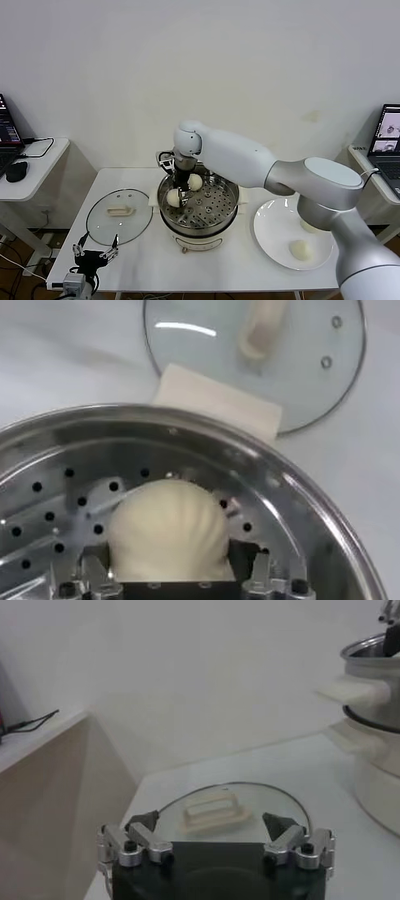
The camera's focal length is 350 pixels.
- range to the point at column 45, row 520: 0.233 m
- distance from the point at column 332, row 373 to the tray at pixel column 14, row 574: 0.415 m
- the point at column 45, row 520 to the point at column 93, row 444 dist: 0.065 m
- depth of the tray at pixel column 14, row 574: 0.223 m
- camera depth of the point at column 377, row 565: 0.438 m
